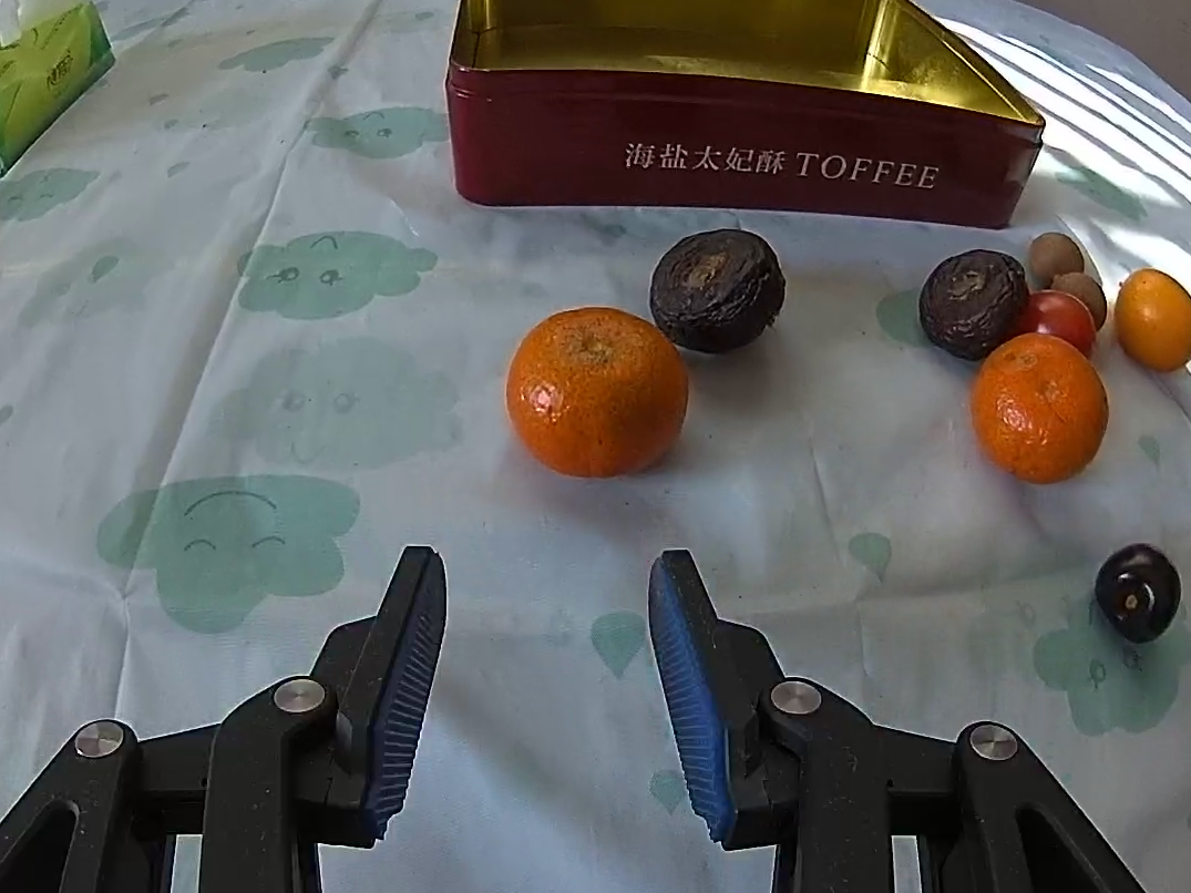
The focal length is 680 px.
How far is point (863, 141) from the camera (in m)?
0.207
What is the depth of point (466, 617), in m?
0.140
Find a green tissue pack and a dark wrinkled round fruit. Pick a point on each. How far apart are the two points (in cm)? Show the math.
Green tissue pack: pixel (38, 45), depth ≈ 28.5 cm
Dark wrinkled round fruit: pixel (720, 281), depth ≈ 17.2 cm
Gap in the image plane ≈ 39.0 cm
Depth gap = 28.5 - 17.2 = 11.3 cm
Total distance = √(gap in the image plane² + depth gap²) = √(39.0² + 11.3²) = 40.6 cm
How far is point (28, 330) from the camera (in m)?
0.198
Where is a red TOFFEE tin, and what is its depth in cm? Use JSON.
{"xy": [604, 75], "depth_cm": 19.7}
